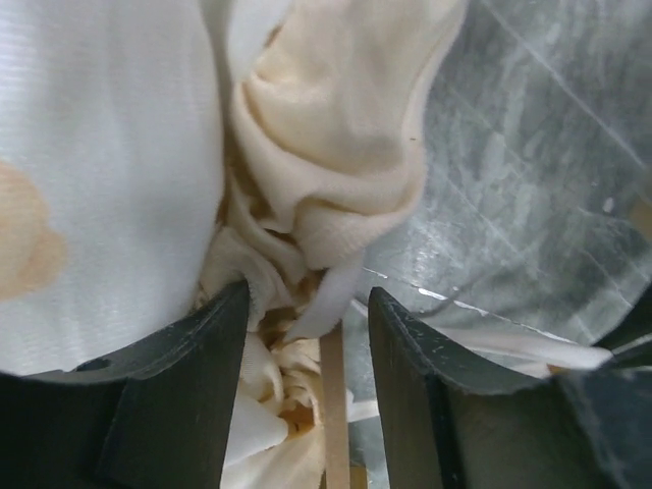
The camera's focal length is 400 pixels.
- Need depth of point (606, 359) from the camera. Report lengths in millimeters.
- about 192 mm
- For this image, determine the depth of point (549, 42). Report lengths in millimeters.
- about 203 mm
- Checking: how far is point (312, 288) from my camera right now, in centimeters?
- about 14.2 cm
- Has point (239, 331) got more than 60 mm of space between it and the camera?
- yes
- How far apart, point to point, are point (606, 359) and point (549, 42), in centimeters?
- about 16.1 cm
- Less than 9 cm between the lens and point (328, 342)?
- no
